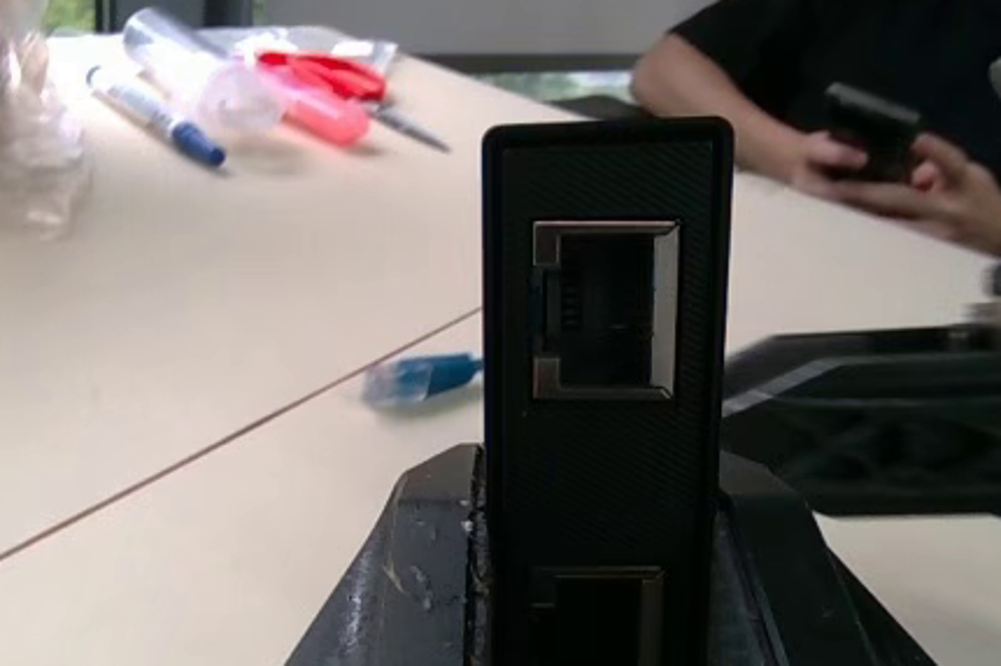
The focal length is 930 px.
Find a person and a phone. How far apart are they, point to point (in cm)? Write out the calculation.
Person: pixel (955, 17), depth ≈ 88.3 cm
Phone: pixel (869, 131), depth ≈ 74.3 cm
Difference across the image ≈ 20.9 cm
Depth difference = 88.3 - 74.3 = 14.0 cm
Total distance = sqrt(difference across the image^2 + depth difference^2) = sqrt(20.9^2 + 14.0^2) = 25.2 cm
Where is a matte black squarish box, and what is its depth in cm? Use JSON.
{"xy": [606, 450], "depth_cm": 7.8}
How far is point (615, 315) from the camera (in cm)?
7.7
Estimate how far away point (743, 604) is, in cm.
6.9
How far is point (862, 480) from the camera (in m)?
0.151
